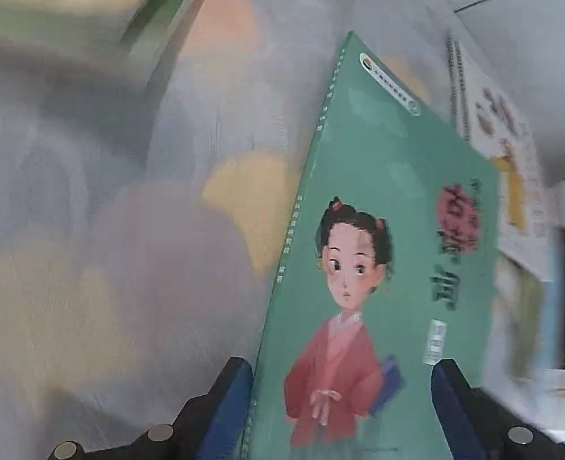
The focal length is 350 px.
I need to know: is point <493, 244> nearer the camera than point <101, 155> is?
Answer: no
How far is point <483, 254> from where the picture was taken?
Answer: 22.2 centimetres
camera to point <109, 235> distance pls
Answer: 11.3 centimetres
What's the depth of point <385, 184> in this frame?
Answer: 18.0 centimetres
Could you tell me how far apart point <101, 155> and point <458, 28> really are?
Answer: 42.5 centimetres
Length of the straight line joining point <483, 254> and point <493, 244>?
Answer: 2.2 centimetres
